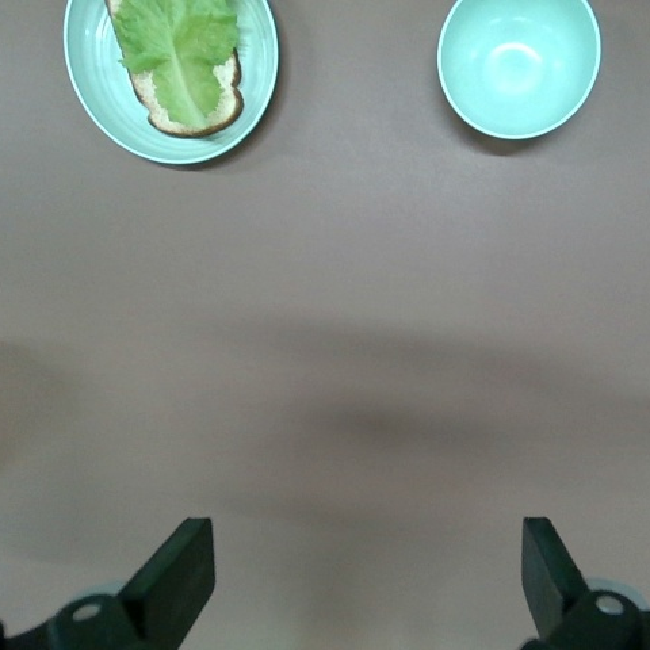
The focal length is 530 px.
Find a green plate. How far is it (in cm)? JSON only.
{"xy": [102, 81], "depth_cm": 49.4}
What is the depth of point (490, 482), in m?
0.57
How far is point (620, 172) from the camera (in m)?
0.50
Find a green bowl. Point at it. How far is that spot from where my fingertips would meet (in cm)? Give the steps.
Where the fingertips would meet: pixel (369, 529), depth ≈ 16.4 cm
Green bowl: pixel (516, 60), depth ≈ 47.7 cm
Forward = object depth − fingertip depth = 47.7 − 16.4 = 31.3 cm
Right of the fingertips ≈ 11.5 cm
Down from the fingertips ≈ -31.0 cm
Straight-line distance = √(forward² + right² + down²) = √(31.3² + 11.5² + (-31.0)²) = 45.5 cm
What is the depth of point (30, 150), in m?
0.52
